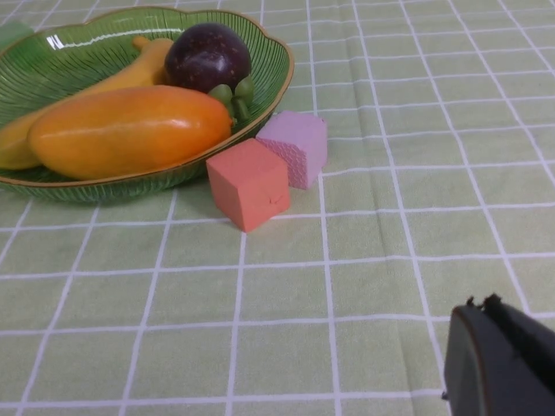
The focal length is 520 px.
Q: Determine the additional camera distance of the surface at (436,19) over the surface at (554,140). Answer in inches. A rough figure will do.
A: 6 inches
Q: Determine the additional camera distance of the surface at (243,54) over the surface at (506,252). Answer in inches. A rough figure will do.
A: 4 inches
Q: Determine the additional camera distance of the surface at (504,88) over the surface at (151,142). Answer in inches. A rough figure will do.
A: 4 inches
Q: Can you estimate how far the surface at (151,142) is from the surface at (504,88) (inches)? A rough figure will do.
A: 11 inches
Q: How far does the camera sit from the surface at (511,281) (inches)? A rough figure will do.
A: 11 inches
Q: Between the surface at (243,54) and the surface at (511,281), what's the distance (inches)? A rough figure will do.
A: 9 inches
